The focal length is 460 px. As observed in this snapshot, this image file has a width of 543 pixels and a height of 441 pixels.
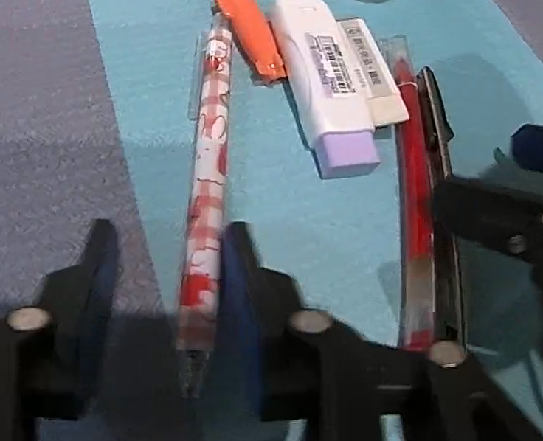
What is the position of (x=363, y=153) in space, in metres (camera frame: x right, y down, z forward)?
(0.032, -0.022, 0.152)

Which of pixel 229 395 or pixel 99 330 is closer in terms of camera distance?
pixel 99 330

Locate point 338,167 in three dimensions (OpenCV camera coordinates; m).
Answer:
(0.022, -0.017, 0.150)

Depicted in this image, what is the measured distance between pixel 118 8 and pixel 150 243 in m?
0.105

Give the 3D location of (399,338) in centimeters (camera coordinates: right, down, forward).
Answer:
(4.1, 3.8, 13.7)

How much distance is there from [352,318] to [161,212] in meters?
0.067

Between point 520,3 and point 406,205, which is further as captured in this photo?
point 520,3

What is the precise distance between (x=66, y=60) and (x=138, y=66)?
0.028 metres

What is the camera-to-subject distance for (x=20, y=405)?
5.8cm

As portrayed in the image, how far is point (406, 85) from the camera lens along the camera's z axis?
0.584 feet

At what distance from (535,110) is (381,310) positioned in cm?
15.4

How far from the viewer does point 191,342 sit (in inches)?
4.55

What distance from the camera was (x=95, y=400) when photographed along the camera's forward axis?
0.347ft

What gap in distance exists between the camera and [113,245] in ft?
0.374

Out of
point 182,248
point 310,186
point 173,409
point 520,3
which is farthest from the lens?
point 520,3

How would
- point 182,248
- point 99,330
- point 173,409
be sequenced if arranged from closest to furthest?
point 99,330
point 173,409
point 182,248

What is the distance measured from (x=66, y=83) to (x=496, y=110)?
0.639 ft

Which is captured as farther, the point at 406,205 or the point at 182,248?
the point at 406,205

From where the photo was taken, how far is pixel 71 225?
0.405 ft

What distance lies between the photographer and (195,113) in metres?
0.152

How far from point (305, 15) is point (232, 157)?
0.066 metres

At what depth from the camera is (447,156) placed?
6.52 inches

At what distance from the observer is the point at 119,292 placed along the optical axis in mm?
120
